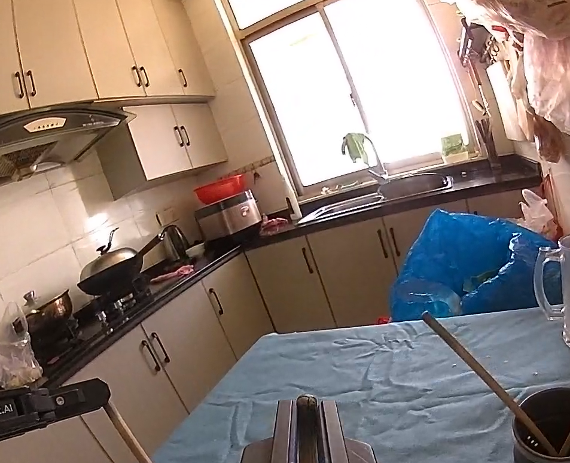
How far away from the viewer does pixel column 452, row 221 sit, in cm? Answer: about 80.2 cm
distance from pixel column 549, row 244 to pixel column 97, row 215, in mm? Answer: about 1914 mm
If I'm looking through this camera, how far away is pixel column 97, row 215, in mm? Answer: about 1762 mm
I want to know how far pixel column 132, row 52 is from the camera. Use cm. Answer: about 170.1 cm
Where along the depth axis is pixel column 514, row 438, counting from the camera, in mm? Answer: about 202 mm
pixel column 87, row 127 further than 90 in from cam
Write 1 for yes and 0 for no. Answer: 0
